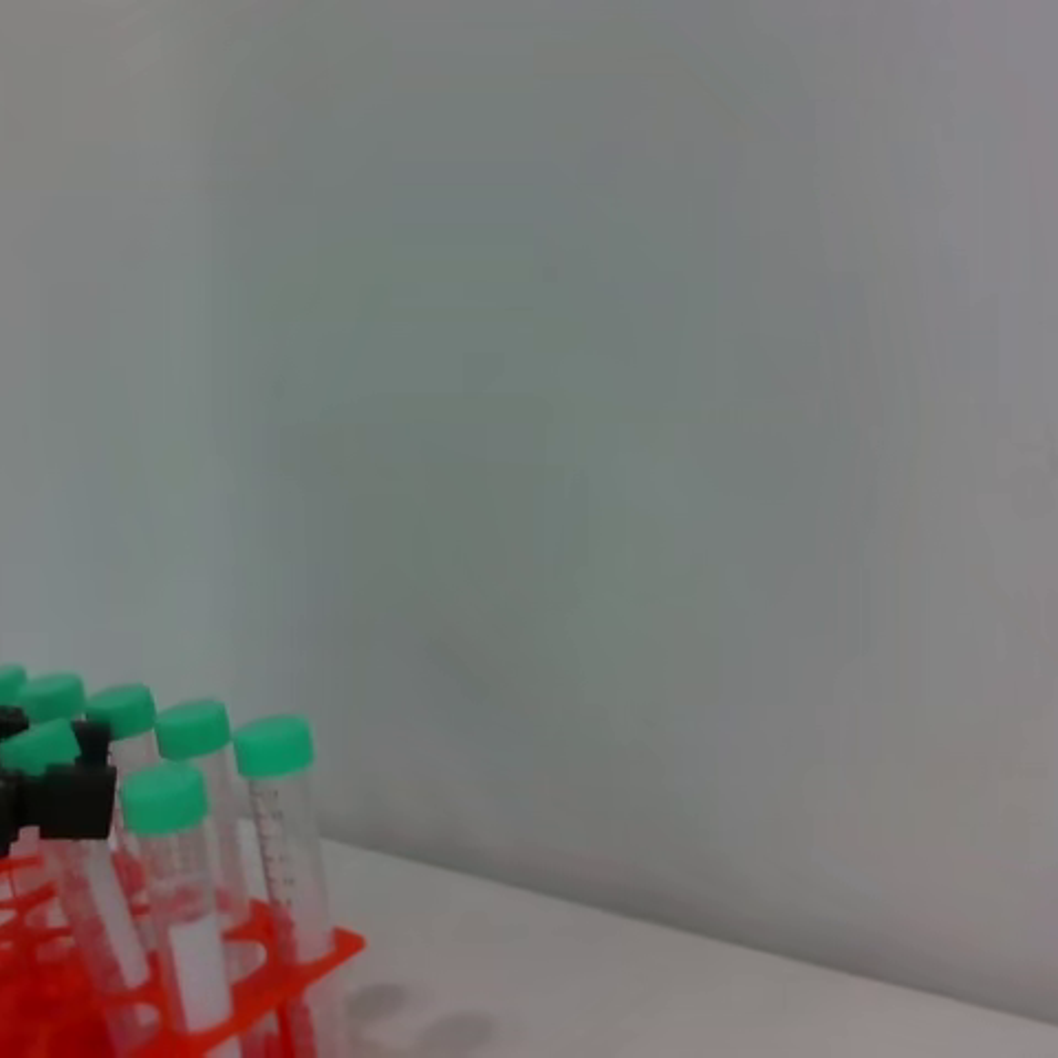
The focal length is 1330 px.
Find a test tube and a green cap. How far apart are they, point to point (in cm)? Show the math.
Test tube: at (276, 743), depth ≈ 36.7 cm
Green cap: at (164, 799), depth ≈ 33.9 cm
Offset in the image plane ≈ 2.7 cm
Depth offset = 36.7 - 33.9 = 2.8 cm
Distance = √(offset in the image plane² + depth offset²) = √(2.7² + 2.8²) = 3.9 cm
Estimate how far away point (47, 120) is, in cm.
59.4
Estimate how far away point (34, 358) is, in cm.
64.6
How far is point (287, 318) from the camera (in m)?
0.536
